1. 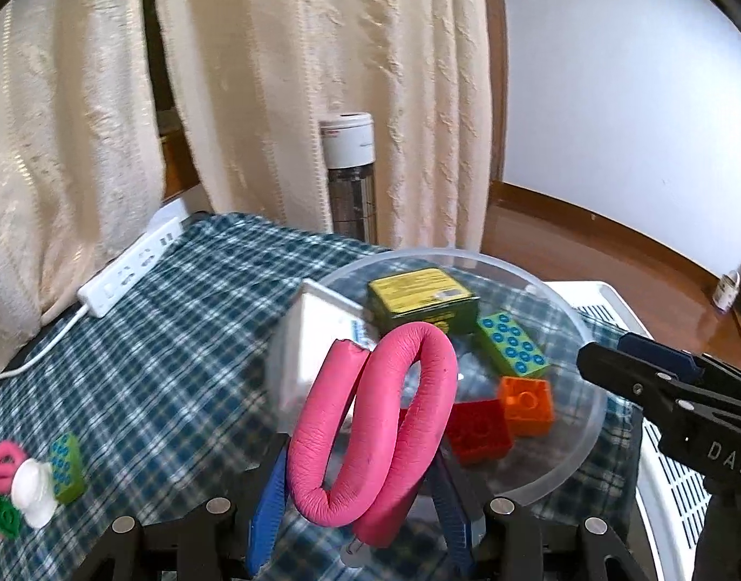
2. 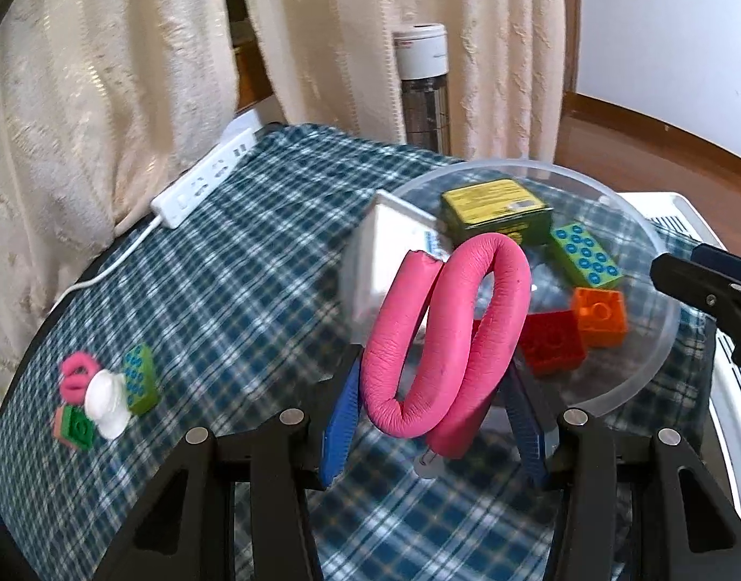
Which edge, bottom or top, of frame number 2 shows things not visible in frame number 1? Bottom
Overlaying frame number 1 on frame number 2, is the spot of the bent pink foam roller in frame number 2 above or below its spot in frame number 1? Above
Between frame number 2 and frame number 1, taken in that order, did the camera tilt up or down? Up
